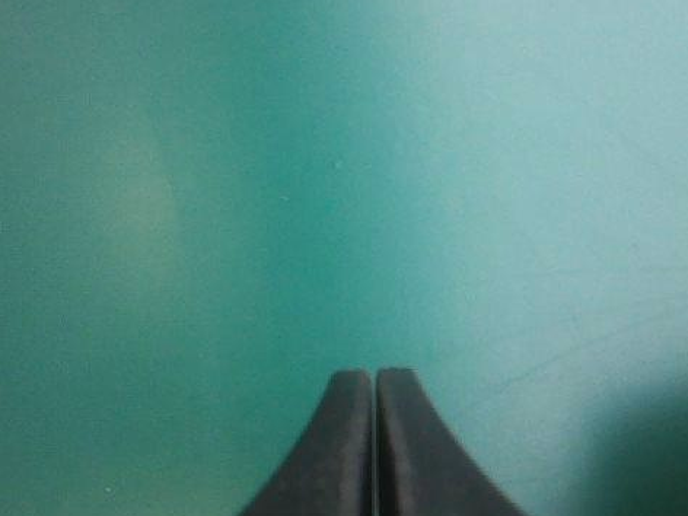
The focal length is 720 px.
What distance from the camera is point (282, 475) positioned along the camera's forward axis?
86 millimetres

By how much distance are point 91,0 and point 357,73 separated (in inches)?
6.32

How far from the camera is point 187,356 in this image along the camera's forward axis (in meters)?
0.33

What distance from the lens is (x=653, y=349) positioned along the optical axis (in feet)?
0.98

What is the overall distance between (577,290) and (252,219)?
0.500 feet

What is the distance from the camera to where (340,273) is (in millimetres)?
330

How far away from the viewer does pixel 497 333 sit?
310 millimetres

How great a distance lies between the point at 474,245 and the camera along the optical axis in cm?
32.4

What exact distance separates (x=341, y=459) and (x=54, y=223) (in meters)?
0.31

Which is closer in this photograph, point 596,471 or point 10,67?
point 596,471

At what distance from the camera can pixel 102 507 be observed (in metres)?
0.31

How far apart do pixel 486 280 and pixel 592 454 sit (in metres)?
0.08

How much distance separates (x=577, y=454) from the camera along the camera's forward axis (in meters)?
0.29

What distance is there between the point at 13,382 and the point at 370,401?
11.16 inches

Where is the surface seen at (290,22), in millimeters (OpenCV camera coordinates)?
(-28, -124, 377)

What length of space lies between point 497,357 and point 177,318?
0.15 metres

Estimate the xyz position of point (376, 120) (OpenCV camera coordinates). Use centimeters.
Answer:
(1.6, -6.8, 35.1)

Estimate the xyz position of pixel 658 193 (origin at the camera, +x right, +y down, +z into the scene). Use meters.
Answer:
(0.140, -0.029, 0.318)

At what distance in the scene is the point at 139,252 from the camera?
349 millimetres
